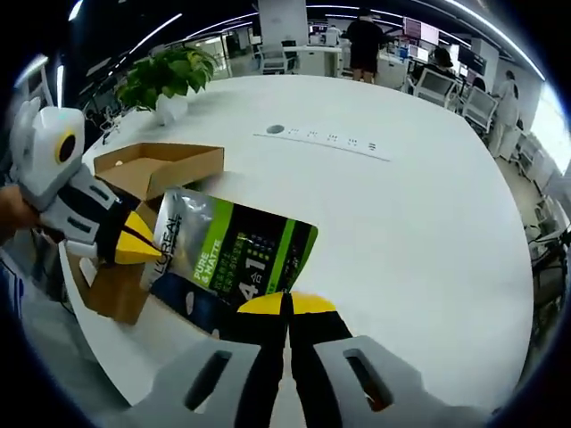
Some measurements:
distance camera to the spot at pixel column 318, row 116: 42.5cm.
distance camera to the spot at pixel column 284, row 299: 9.6cm.
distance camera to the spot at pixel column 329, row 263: 20.4cm.
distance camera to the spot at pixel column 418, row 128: 38.4cm.
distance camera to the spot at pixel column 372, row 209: 24.3cm.
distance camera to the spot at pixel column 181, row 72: 38.5cm.
